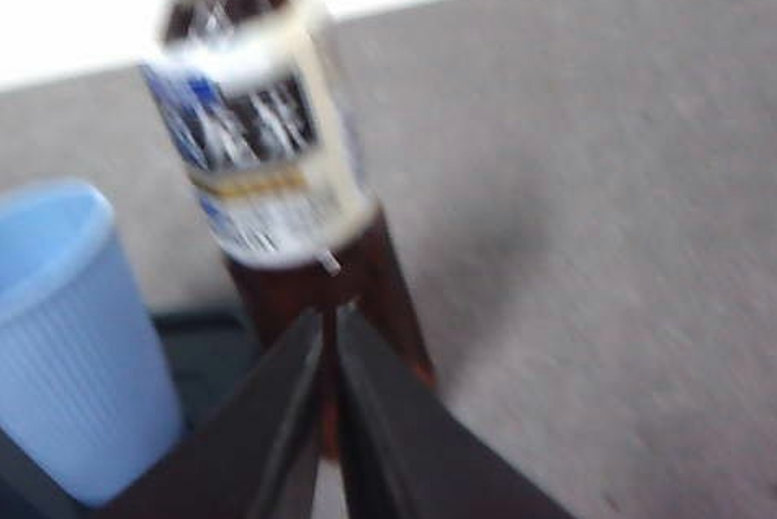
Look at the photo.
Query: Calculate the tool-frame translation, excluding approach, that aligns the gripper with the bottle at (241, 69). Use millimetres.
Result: Go 24 millimetres left and 22 millimetres up.
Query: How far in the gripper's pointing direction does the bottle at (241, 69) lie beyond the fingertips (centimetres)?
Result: 9.1 centimetres more.
